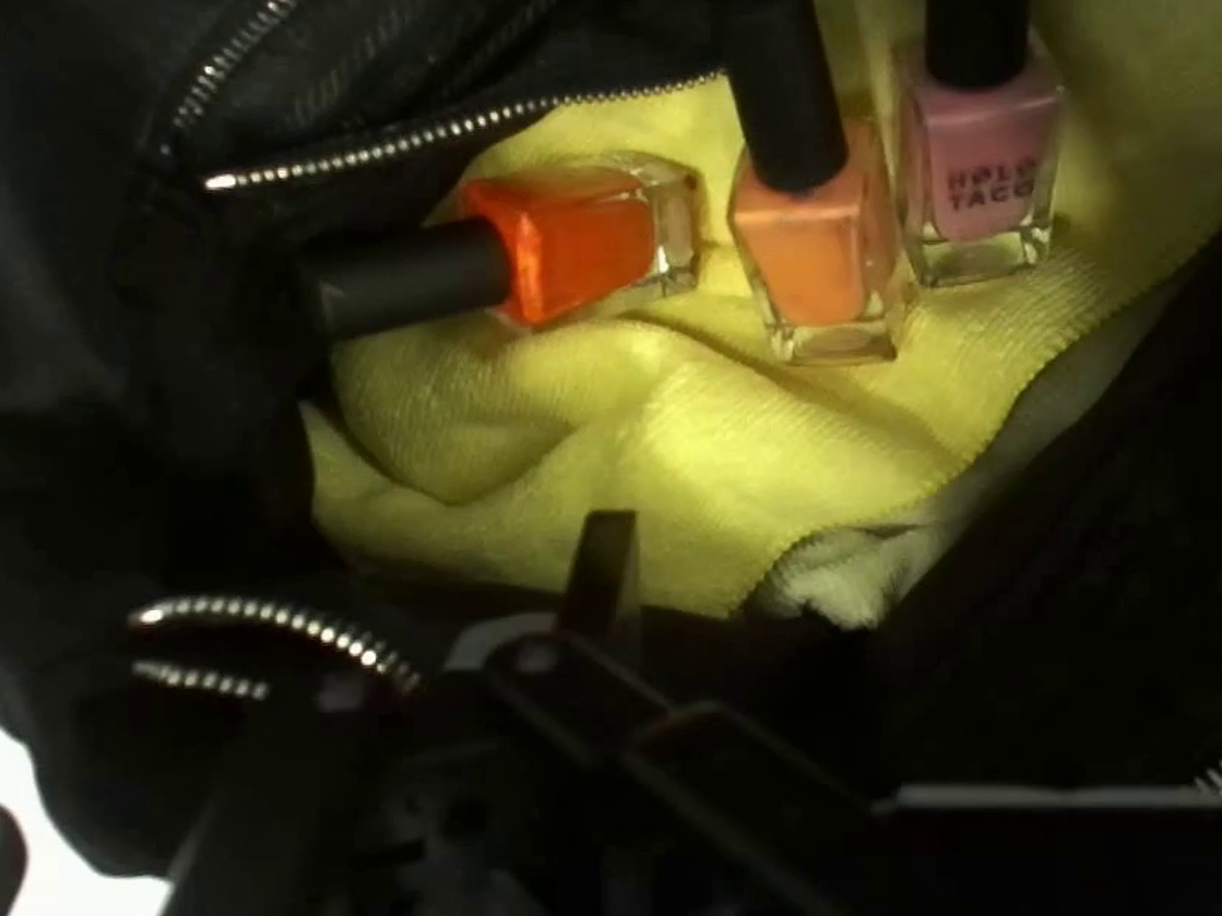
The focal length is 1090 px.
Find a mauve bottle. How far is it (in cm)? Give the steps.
Position in the image: (977, 82)
Opposite edges: (895, 75), (1054, 70)
Span in the image = √((1054 − 895)² + (75 − 70)²) = 159 px
Actual span ≈ 2.8 cm
Distance = focal length × actual span / span in the image = 1090 × 2.8 / 159 = 19.2 cm
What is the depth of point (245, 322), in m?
0.18
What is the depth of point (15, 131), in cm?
14.4
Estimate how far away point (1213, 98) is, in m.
0.20
